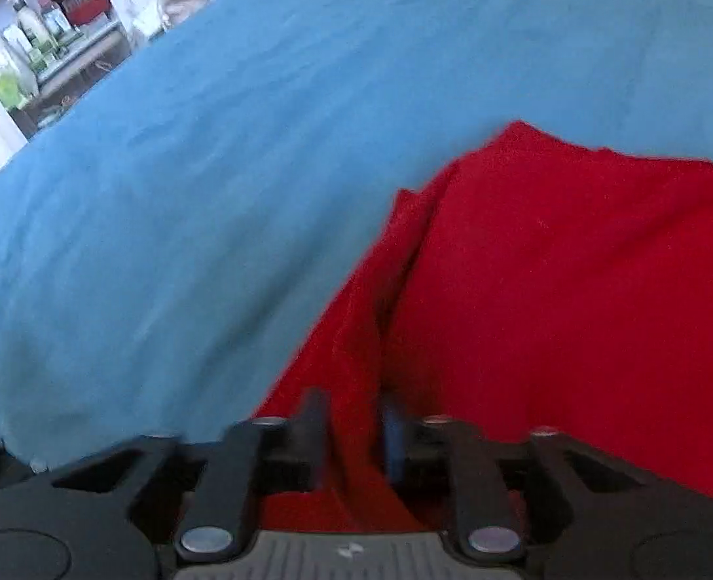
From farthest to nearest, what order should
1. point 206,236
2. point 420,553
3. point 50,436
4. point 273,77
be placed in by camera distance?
point 273,77 > point 206,236 > point 50,436 > point 420,553

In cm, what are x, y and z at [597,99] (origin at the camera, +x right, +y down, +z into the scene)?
(18.8, -15.0, 32.8)

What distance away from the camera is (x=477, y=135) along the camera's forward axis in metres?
0.321

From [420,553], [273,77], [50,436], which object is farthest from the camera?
[273,77]

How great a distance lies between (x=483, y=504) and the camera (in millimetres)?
68

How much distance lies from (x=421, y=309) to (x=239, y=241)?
153 mm

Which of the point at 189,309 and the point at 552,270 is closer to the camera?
the point at 552,270

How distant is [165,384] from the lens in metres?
0.239

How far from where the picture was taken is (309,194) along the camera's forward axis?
12.43 inches

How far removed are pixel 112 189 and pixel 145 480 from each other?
1.261 ft

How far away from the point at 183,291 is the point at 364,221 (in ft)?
0.381

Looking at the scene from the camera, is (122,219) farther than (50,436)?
Yes

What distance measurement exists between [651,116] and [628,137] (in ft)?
0.136

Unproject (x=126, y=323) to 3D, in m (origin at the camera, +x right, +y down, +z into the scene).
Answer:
(-0.141, 0.020, 0.275)

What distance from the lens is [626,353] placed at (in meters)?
0.158

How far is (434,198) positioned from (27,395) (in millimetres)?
269

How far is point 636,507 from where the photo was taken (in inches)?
2.36

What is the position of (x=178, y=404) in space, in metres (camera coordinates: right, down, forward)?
(-0.089, 0.057, 0.229)

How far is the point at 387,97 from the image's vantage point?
0.381 metres

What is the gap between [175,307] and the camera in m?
0.274

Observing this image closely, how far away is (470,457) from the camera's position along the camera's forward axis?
8.4cm

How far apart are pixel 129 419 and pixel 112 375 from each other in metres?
0.036
